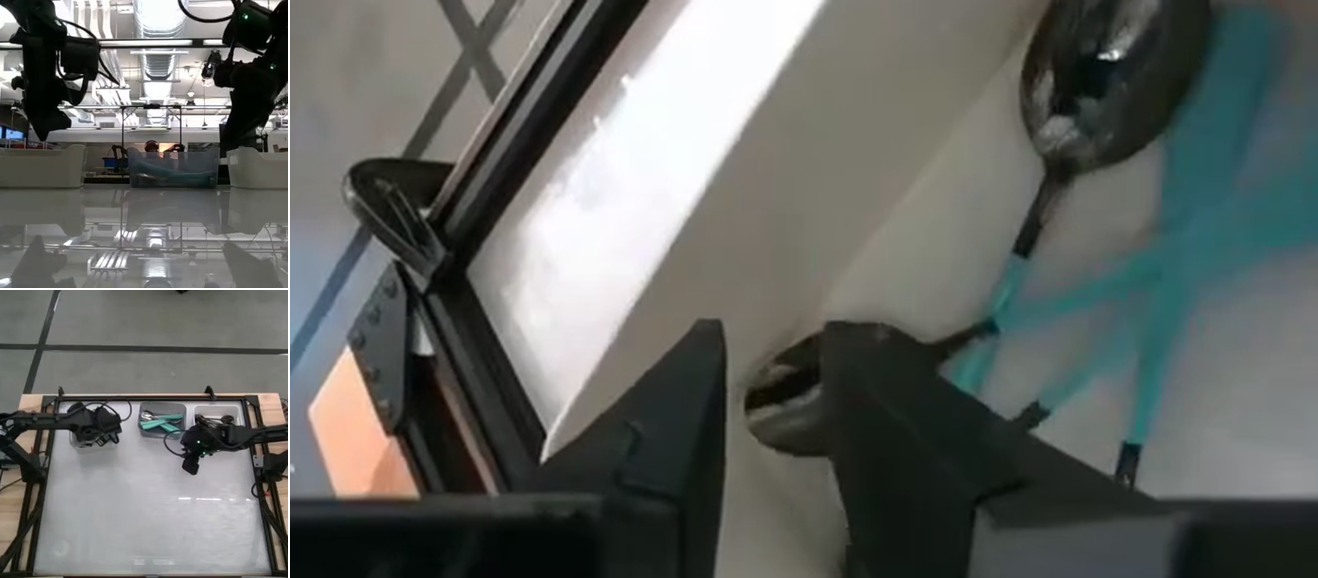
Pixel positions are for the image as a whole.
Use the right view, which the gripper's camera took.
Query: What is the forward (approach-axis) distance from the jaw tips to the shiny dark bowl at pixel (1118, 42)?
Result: 6.6 cm
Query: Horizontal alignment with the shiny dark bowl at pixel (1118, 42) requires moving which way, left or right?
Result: right
